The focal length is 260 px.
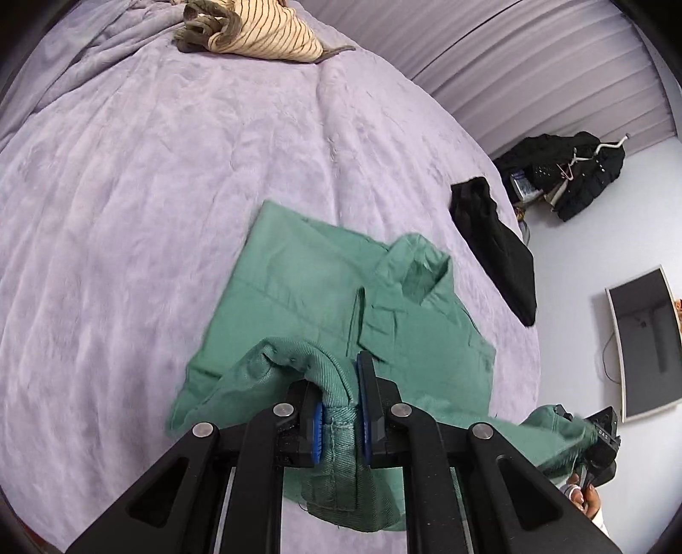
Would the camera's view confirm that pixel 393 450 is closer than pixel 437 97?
Yes

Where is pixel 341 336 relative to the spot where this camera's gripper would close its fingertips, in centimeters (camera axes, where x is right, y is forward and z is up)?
(-0.3, 17.4, -1.9)

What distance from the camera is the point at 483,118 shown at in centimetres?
120.0

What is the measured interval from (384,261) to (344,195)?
11.6 cm

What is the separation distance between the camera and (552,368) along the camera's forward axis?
3.326 feet

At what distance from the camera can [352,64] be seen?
632 mm

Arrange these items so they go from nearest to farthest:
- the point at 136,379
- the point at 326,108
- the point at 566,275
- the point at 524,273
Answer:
1. the point at 136,379
2. the point at 326,108
3. the point at 524,273
4. the point at 566,275

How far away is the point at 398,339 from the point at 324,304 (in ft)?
0.389

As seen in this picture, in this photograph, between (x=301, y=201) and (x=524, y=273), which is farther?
(x=524, y=273)

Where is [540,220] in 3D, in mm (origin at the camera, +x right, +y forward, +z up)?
(1456, 1507, 520)

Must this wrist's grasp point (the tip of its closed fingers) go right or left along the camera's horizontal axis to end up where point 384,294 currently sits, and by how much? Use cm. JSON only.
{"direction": "right", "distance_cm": 5.6}

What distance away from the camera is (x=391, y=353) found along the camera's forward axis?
33.5 centimetres

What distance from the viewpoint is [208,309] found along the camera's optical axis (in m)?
0.237

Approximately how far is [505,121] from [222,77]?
5.284 ft

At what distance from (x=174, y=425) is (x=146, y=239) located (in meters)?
0.185

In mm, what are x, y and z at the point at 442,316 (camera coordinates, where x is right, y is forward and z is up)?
(165, 419, -45)

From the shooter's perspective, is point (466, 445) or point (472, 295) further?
point (472, 295)

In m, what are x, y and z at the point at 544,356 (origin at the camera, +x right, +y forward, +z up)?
(1.084, 1.089, -0.357)

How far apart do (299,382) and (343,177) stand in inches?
14.28

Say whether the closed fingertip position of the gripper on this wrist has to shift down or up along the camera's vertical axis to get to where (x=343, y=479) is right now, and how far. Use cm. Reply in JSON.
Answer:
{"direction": "down", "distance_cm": 2.9}

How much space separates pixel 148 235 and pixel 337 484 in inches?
10.97

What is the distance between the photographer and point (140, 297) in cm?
19.8

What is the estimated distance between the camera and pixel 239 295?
24.3 centimetres

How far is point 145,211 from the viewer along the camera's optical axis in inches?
8.71

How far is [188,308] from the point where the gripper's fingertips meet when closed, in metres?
0.179

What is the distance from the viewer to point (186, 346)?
213 mm

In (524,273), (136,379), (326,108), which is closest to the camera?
(136,379)
